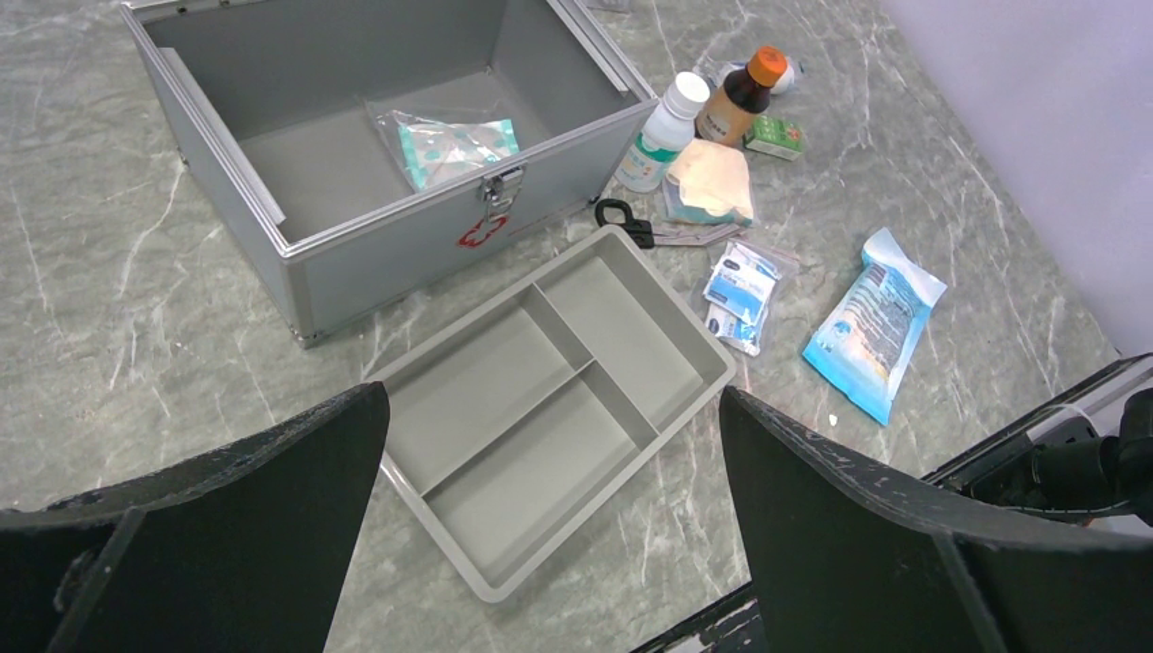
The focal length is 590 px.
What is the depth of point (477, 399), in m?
0.39
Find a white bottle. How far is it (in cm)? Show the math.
Pixel: (666, 132)
Opposite edges: (631, 188), (702, 79)
Size in pixels = √((702 - 631)² + (188 - 79)²) = 130 px
Physical size ≈ 10.3 cm
Distance = focal length · physical size / size in pixels = 590 · 10.3 / 130 = 46.7 cm
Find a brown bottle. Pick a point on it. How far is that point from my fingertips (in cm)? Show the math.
Where the fingertips would meet: at (550, 399), depth ≈ 14.9 cm
Brown bottle: at (738, 101), depth ≈ 49.7 cm
Ahead = object depth - fingertip depth = 49.7 - 14.9 = 34.8 cm
Right of the fingertips ≈ 14.6 cm
Down from the fingertips ≈ -21.2 cm
Total distance = √(ahead² + right² + down²) = √(34.8² + 14.6² + (-21.2)²) = 43.3 cm
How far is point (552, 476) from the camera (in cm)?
38.4
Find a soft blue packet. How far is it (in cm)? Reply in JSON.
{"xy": [858, 353], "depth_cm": 50.2}
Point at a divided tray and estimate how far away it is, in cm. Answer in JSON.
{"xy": [545, 393], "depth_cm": 40.4}
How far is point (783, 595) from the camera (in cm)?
10.4
